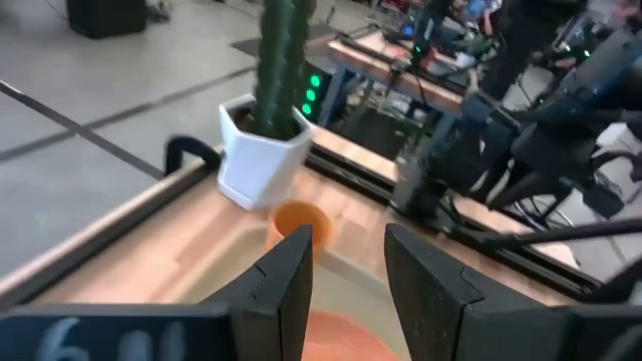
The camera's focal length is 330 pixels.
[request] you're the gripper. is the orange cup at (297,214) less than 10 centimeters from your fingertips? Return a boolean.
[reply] False
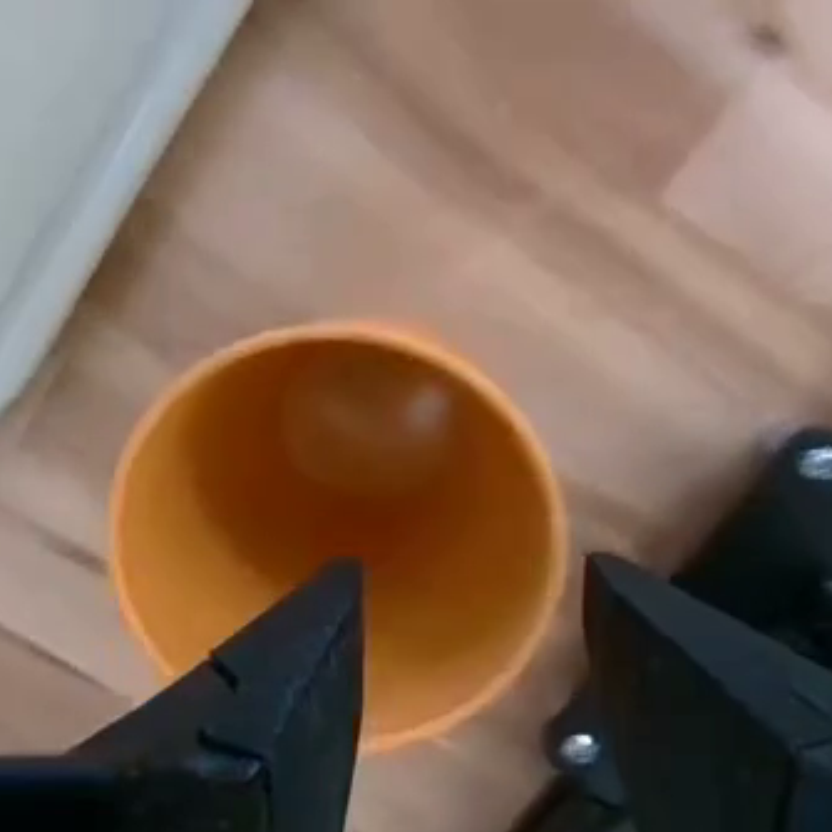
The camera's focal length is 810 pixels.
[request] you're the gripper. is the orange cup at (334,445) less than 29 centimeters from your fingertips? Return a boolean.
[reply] True
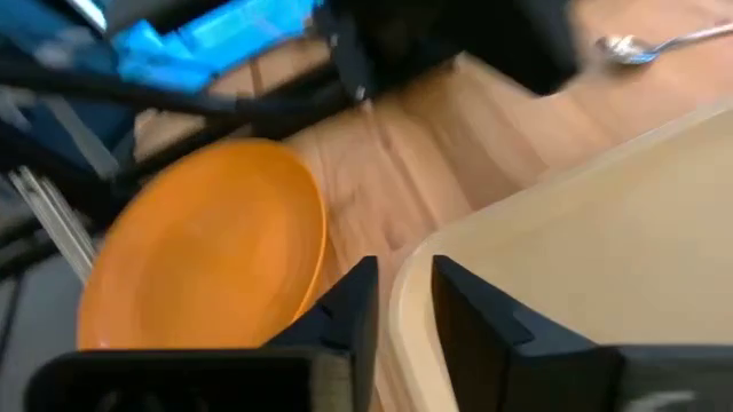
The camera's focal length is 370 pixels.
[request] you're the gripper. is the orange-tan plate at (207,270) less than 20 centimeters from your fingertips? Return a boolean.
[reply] False
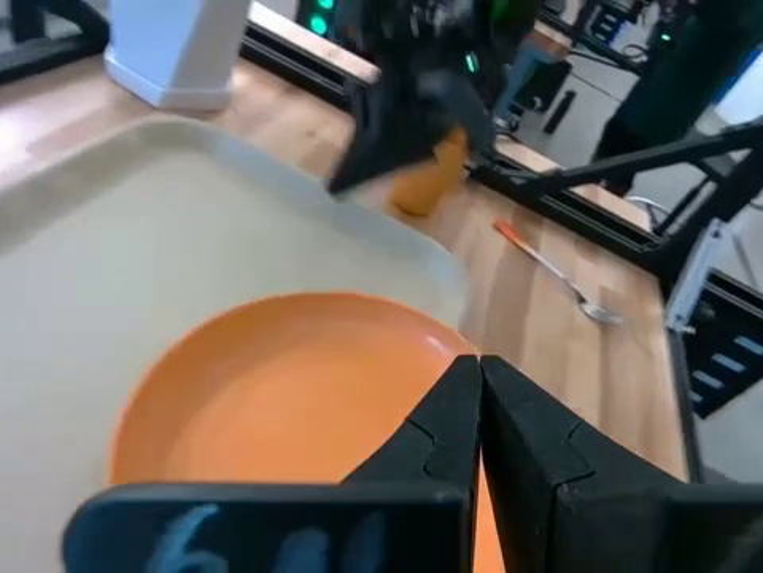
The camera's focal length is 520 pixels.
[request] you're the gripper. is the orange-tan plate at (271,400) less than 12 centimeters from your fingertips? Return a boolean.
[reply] False
